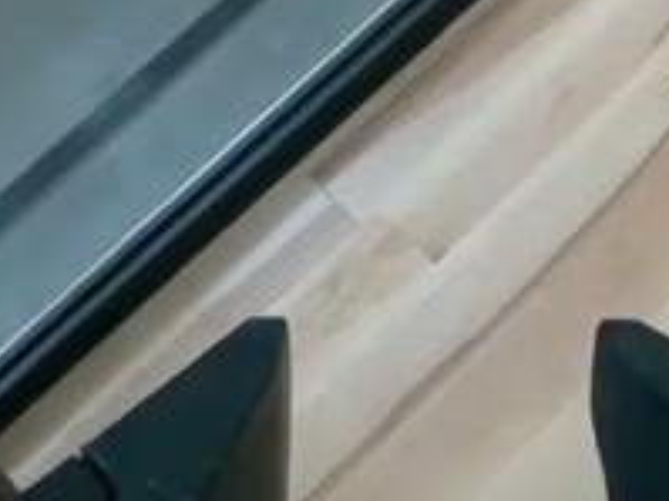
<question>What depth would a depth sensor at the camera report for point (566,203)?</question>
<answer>46.5 cm.</answer>
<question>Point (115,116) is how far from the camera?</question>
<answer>195.5 cm.</answer>
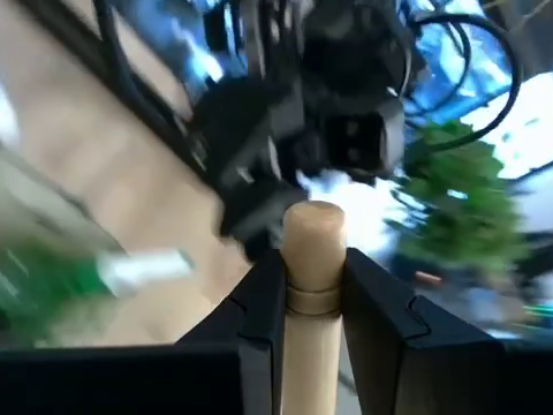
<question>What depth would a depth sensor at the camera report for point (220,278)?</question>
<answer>59.0 cm.</answer>
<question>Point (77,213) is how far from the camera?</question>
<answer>28.9 cm.</answer>
